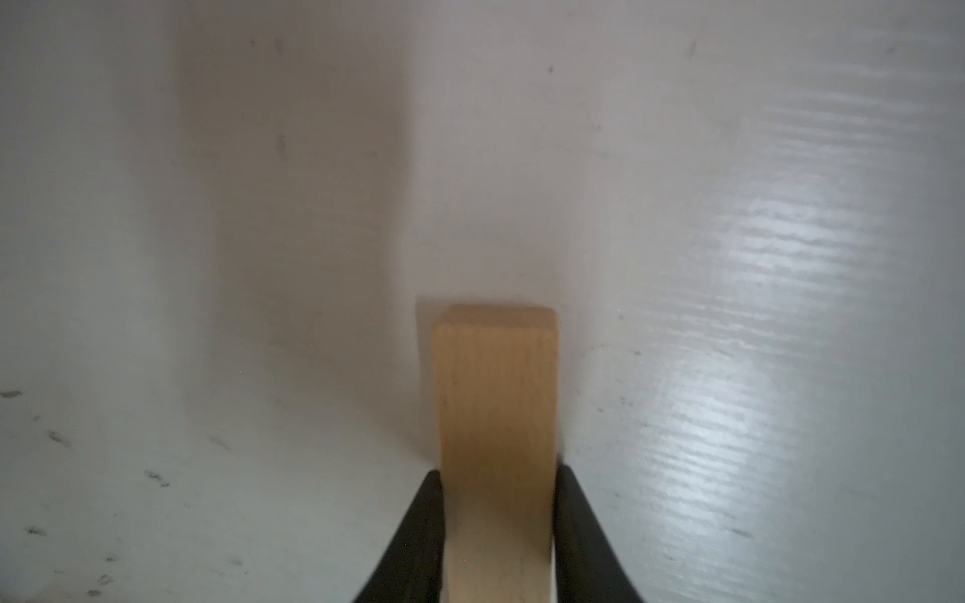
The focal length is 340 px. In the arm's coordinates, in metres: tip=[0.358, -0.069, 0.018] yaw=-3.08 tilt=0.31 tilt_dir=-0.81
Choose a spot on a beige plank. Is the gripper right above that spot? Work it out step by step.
Beige plank: pixel (496, 391)
Where the gripper would land: (489, 489)
Gap right in the image ≈ 0.003 m
Gap up in the image ≈ 0.035 m
Image right, in the arm's axes = (cos(yaw), sin(yaw)) = (cos(-3.08), sin(-3.08)) = (-0.998, -0.062)
Image up, in the arm's axes = (-sin(yaw), cos(yaw)) = (0.062, -0.998)
Move = gap right * image right + gap up * image up = 0.003 * (-0.998, -0.062) + 0.035 * (0.062, -0.998) = (-0.001, -0.035) m
New position = tip + move = (0.358, -0.069) + (-0.001, -0.035) = (0.357, -0.104) m
Length of the move = sqrt((-0.001)^2 + (-0.035)^2) = 0.035 m
Lined up (within 0.02 m)? 0.035 >= 0.02, so no
